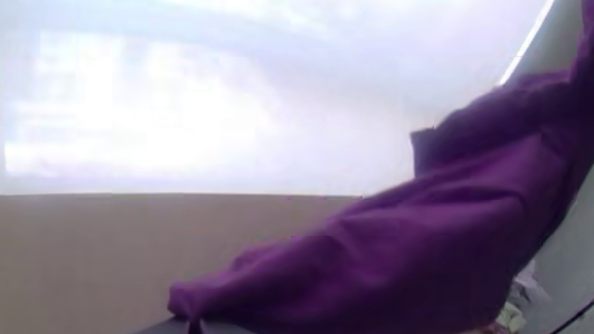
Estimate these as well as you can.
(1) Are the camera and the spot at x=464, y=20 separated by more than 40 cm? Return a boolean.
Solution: True
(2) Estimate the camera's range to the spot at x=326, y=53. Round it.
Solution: 78 cm.
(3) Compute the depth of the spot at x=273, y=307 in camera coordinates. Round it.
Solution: 11 cm.
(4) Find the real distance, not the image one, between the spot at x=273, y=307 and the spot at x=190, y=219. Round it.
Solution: 45 cm.
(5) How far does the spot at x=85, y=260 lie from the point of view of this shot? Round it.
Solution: 40 cm.
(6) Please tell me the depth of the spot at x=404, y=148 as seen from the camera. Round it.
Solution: 114 cm.
